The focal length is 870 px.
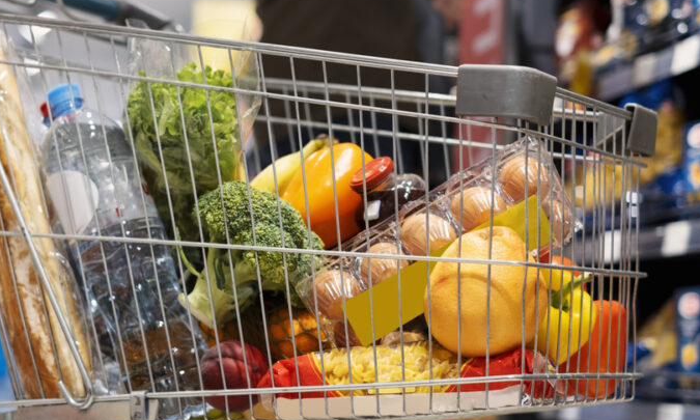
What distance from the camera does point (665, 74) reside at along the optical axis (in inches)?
75.4

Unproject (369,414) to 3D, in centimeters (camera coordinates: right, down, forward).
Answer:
(2, 20, 87)

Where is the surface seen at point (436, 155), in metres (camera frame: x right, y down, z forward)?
(0.23, -0.15, 2.33)

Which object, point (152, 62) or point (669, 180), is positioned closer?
point (152, 62)

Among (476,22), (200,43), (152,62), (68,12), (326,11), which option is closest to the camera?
(200,43)

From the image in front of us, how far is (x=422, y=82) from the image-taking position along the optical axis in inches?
77.1

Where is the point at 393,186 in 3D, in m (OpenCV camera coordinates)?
(0.05, -0.03, 1.03)

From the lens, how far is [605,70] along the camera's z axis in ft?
7.29

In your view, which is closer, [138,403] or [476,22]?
[138,403]

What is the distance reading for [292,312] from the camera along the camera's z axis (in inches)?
39.0

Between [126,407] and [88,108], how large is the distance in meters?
0.37

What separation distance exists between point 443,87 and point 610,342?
4.13 ft

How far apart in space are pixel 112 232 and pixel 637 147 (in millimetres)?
622

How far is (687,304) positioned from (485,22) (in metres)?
1.15

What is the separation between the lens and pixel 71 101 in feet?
3.28

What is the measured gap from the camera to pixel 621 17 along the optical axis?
218 cm

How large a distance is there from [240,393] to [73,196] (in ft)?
0.95

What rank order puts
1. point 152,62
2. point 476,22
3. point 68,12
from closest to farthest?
point 152,62 → point 68,12 → point 476,22

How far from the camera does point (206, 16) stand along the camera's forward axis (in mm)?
3504

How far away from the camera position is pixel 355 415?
87 centimetres

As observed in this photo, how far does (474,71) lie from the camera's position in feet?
2.78

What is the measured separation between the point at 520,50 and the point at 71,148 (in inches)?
70.5

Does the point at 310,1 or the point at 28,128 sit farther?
the point at 310,1
